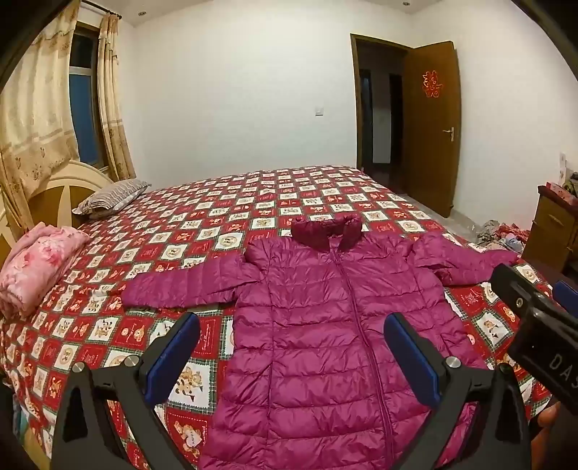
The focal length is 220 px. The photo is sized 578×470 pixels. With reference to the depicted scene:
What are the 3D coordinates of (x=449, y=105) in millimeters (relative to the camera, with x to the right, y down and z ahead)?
(1228, -1113, 1118)

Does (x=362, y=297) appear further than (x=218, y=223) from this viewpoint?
No

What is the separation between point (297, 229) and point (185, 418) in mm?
335

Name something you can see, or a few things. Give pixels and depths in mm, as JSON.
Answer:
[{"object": "red paper sign", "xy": [431, 84], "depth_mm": 1193}, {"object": "brown door", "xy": [431, 134], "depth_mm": 1442}, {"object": "bed", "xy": [224, 213], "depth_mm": 792}]

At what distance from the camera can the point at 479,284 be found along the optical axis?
0.250 meters

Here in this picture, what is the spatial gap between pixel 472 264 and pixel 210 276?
482 mm

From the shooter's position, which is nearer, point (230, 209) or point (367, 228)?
point (367, 228)

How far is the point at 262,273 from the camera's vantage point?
45.0 cm

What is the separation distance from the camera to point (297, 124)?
1.345 meters

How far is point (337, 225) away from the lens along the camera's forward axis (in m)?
0.346

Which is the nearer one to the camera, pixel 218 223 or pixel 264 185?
pixel 218 223

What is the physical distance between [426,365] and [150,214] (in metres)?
1.117

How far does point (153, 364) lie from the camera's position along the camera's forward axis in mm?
64

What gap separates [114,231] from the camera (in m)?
0.786

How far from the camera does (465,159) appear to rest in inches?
48.23

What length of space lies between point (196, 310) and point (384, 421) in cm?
37.2

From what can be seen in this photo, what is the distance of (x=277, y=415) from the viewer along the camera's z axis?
0.205 m

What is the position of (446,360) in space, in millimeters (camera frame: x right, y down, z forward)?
(59, 42, 61)
